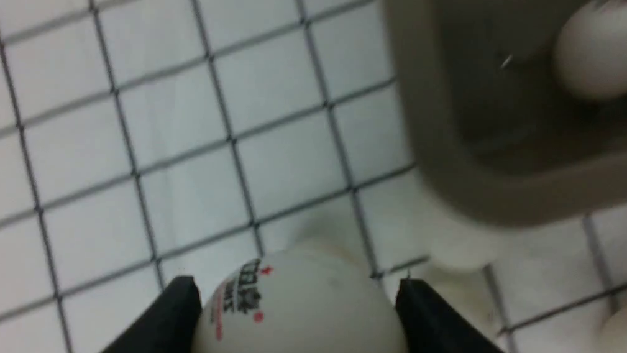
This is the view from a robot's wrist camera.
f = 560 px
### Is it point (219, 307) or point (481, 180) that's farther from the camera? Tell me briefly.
Looks like point (481, 180).

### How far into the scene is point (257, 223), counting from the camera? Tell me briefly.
Estimated at 22.6 cm.

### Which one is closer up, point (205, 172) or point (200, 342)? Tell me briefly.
Point (200, 342), it seems.

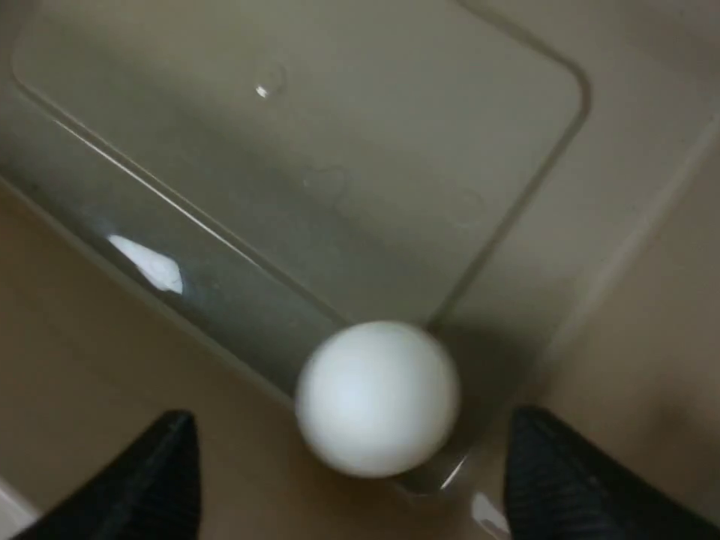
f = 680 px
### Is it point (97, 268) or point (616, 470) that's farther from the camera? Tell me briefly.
Looks like point (97, 268).

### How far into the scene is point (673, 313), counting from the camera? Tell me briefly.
Estimated at 16.3 cm.

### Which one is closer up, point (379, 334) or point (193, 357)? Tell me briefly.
Point (379, 334), it seems.

